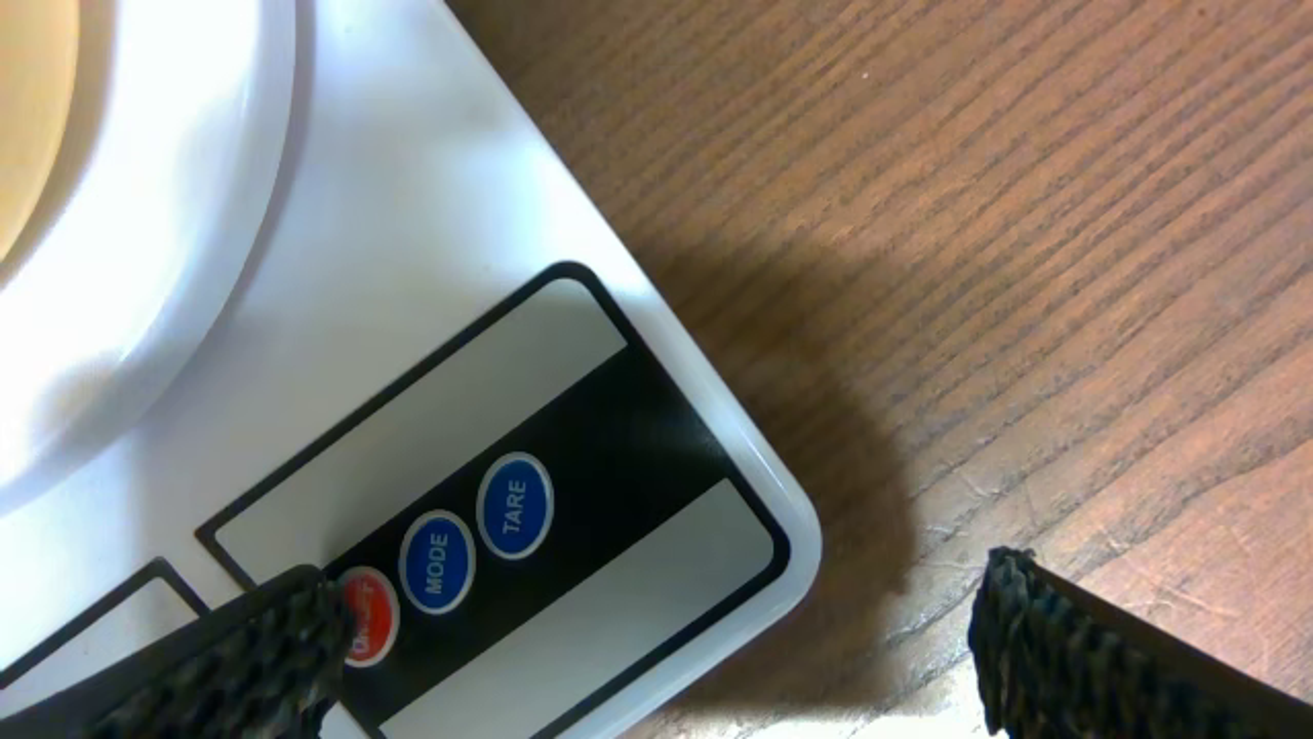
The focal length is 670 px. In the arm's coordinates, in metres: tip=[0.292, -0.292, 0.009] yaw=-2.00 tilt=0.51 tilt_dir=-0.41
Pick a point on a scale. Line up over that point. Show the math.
Scale: pixel (448, 423)
Going straight down, the gripper lands at: (654, 601)
Gap right in the image ≈ -0.029 m
Gap up in the image ≈ 0.026 m
Image right, in the arm's axes = (cos(yaw), sin(yaw)) = (cos(-2.00), sin(-2.00)) = (-0.416, -0.909)
Image up, in the arm's axes = (-sin(yaw), cos(yaw)) = (0.909, -0.416)
Move = gap right × image right + gap up × image up = -0.029 × (-0.416, -0.909) + 0.026 × (0.909, -0.416) = (0.036, 0.016) m
Goal = tip + move = (0.292, -0.292) + (0.036, 0.016) = (0.328, -0.276) m
Length of the move = √(0.036² + 0.016²) = 0.039 m
Lined up already (within 0.02 m)? 0.039 ≥ 0.02, so no
